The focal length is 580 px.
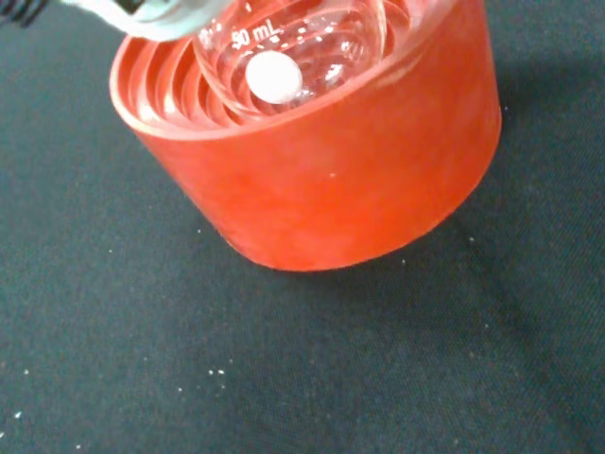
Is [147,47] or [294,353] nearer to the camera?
[294,353]

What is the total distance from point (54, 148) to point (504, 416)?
204 millimetres

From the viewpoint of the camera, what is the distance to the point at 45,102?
270mm

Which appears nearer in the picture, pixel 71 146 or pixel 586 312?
pixel 586 312

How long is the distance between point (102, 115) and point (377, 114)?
0.163 meters

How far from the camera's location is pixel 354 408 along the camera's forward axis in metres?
0.126

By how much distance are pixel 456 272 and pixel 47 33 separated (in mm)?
280

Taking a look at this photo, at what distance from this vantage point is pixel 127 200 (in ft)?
0.663

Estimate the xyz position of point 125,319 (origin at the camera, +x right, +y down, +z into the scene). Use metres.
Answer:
(-0.052, 0.026, 0.168)

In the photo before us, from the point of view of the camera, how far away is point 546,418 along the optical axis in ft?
0.365

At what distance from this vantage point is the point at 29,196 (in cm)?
22.6

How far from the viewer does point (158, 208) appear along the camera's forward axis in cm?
19.3

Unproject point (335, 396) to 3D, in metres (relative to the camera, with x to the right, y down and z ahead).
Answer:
(0.007, 0.038, 0.130)

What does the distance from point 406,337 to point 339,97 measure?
57mm

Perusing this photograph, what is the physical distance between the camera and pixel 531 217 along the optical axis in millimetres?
139

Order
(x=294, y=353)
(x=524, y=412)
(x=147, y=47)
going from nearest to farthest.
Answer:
(x=524, y=412)
(x=294, y=353)
(x=147, y=47)

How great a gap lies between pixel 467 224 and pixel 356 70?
4.7cm

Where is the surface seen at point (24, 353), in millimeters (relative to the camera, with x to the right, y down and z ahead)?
(-84, 38, 174)

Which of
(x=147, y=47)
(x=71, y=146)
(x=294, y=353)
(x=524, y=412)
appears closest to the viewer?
(x=524, y=412)

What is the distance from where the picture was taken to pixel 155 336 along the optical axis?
160mm

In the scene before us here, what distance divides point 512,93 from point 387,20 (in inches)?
1.84

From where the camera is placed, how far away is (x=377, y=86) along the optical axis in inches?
4.43

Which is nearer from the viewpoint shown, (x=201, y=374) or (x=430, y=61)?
(x=430, y=61)
